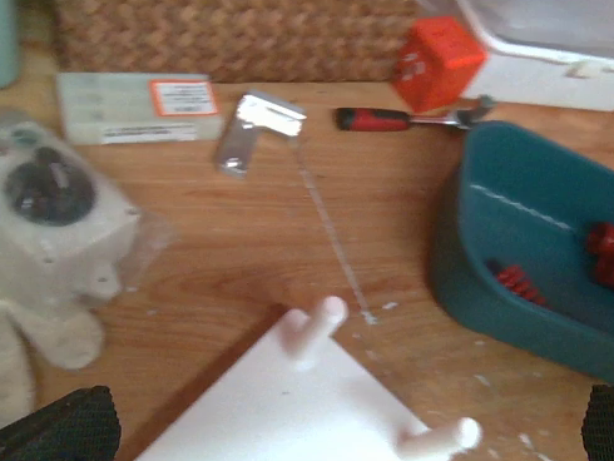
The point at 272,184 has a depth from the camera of 34.7 centimetres.
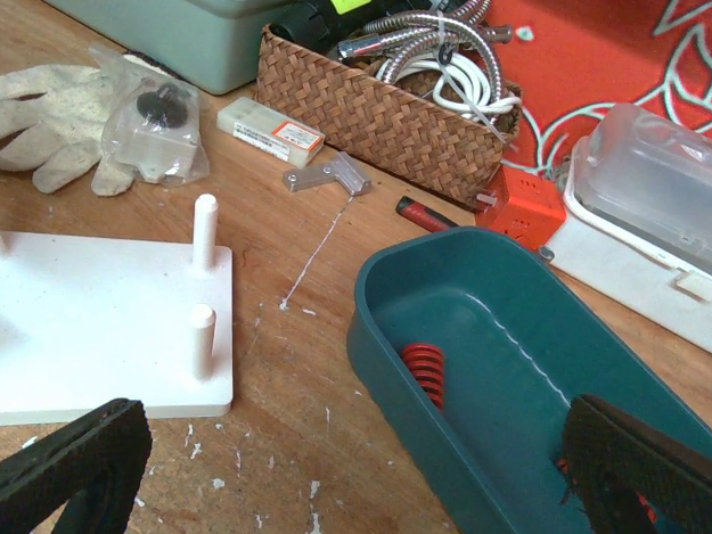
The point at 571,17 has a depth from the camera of 48.0 centimetres.
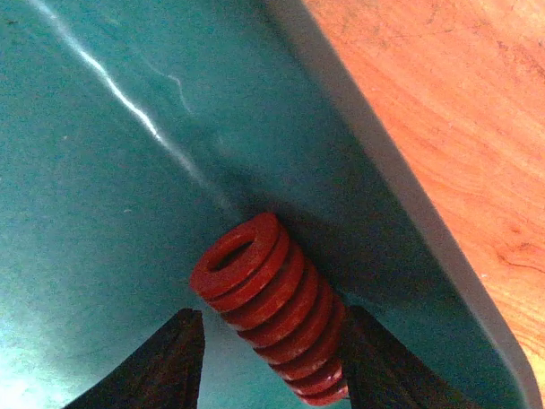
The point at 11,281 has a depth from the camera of 8.7 centimetres.
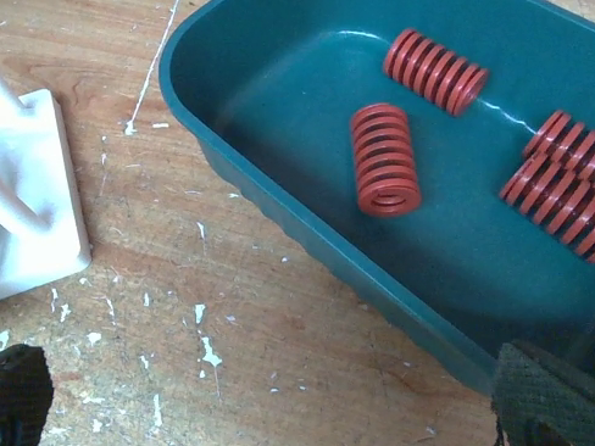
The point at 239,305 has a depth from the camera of 22.9 centimetres.
